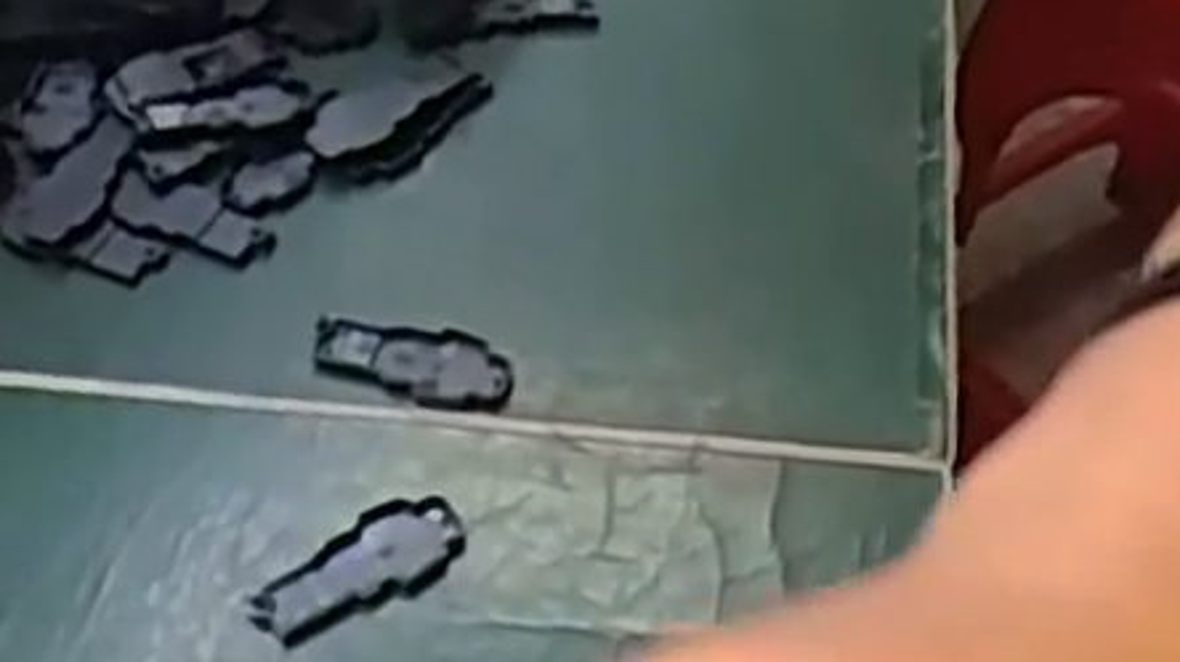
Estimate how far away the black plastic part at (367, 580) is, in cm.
32.2
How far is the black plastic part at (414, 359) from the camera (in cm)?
35.2
